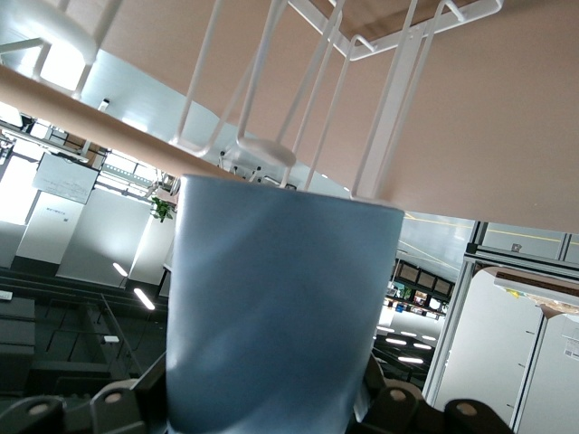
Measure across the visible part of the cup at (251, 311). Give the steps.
Physical size ≈ 6.3 cm
Endpoints: (168, 303), (375, 325)
Apparent size = √((375 - 168)² + (325 - 303)²) = 208 px
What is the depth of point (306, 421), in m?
0.104
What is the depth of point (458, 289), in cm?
130.0
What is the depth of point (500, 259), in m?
1.217
